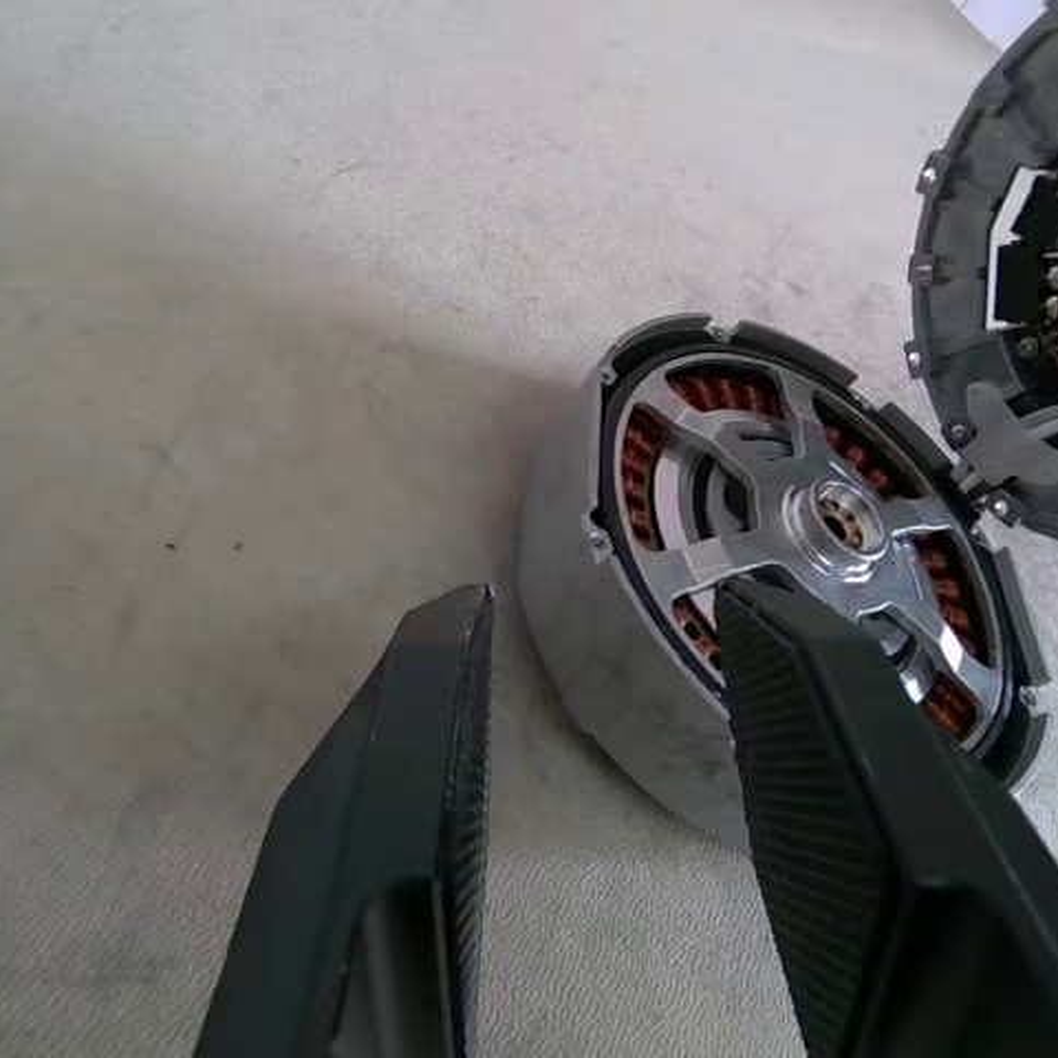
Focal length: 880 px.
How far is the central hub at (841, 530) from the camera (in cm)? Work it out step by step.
True span ≈ 1.8 cm
Edges: (797, 487), (874, 563)
Span in pixels = sqrt((874 - 797)^2 + (563 - 487)^2) = 108 px
Depth = focal length * true span / span in pixels = 880 * 1.8 / 108 = 14.7 cm
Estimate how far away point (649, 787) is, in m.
0.129
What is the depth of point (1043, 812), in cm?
16.9
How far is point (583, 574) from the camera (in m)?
0.124
